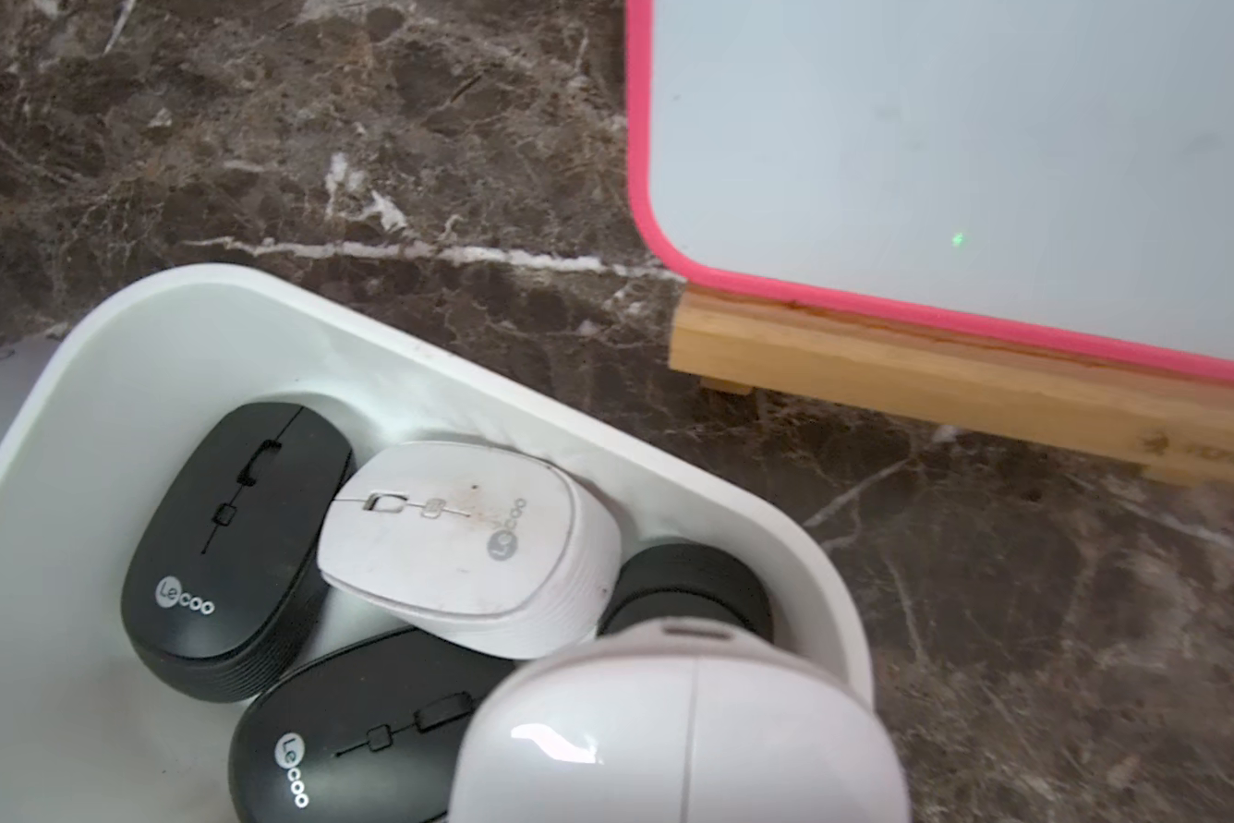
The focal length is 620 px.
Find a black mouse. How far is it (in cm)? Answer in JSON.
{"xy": [223, 588], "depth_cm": 19.9}
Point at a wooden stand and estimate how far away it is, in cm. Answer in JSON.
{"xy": [1202, 431], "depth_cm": 16.5}
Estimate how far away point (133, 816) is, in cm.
19.5
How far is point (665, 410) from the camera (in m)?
0.234
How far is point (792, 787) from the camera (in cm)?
7.3
